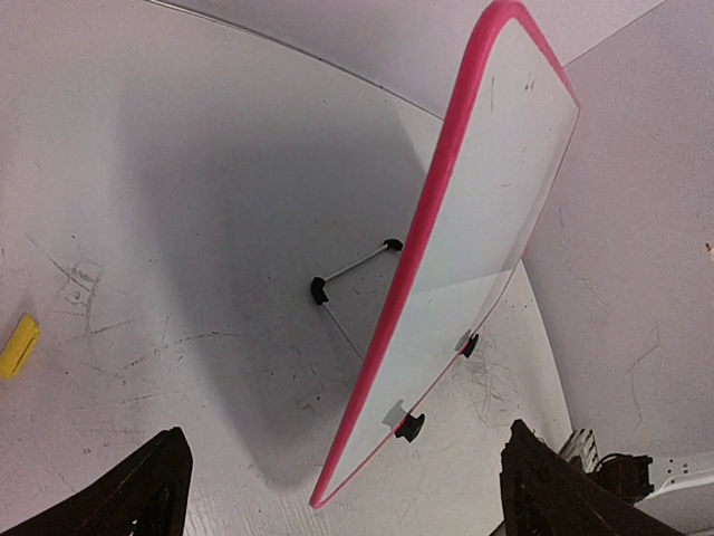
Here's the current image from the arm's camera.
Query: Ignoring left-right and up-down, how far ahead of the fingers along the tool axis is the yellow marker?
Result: 2.7 inches
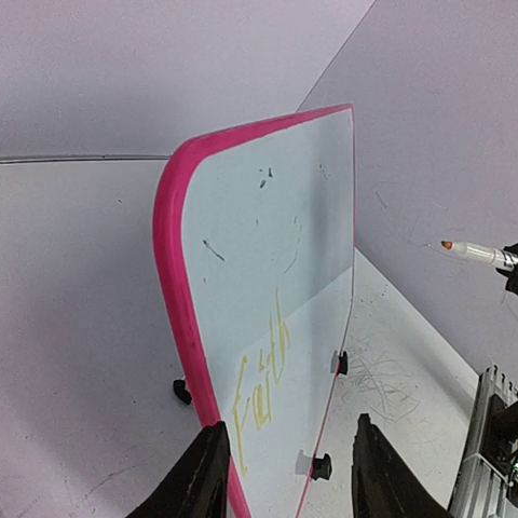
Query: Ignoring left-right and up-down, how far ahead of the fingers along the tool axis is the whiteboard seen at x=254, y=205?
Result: 2.6 inches
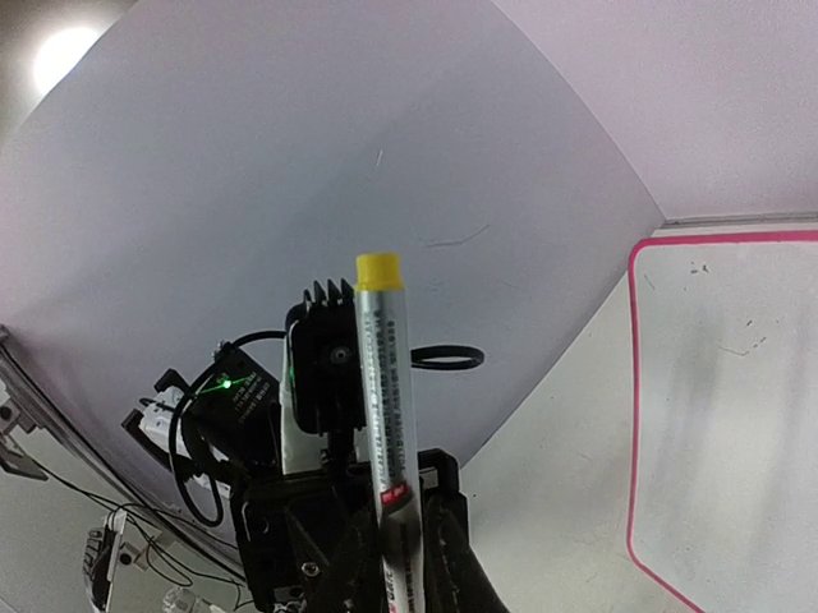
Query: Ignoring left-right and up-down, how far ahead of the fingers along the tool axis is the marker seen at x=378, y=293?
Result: 1.0 inches
